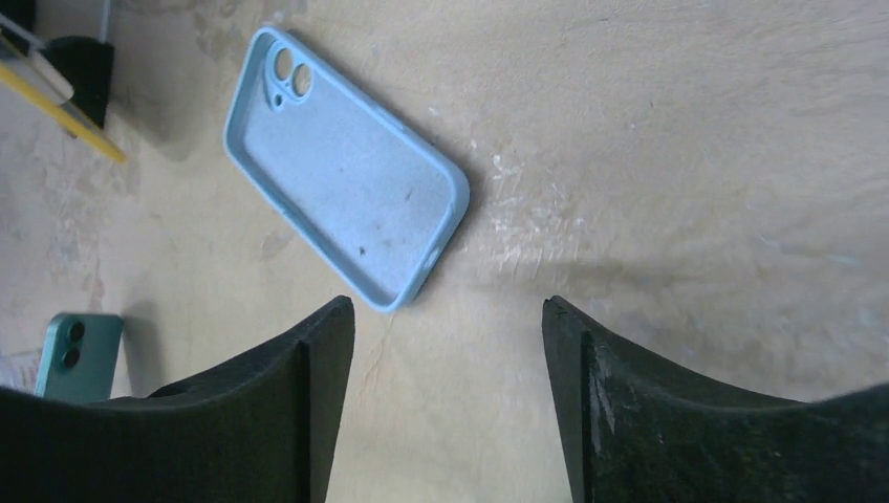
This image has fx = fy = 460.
fingertip plane to the light blue case seen at (356, 180) = 8.2cm
the bare phone ahead of fingertips along the tool axis = 6.3cm
the bare phone sideways correction = 26.4cm left
the light blue case seen at (356, 180) offset left or right of the fingertips = 4.4cm left
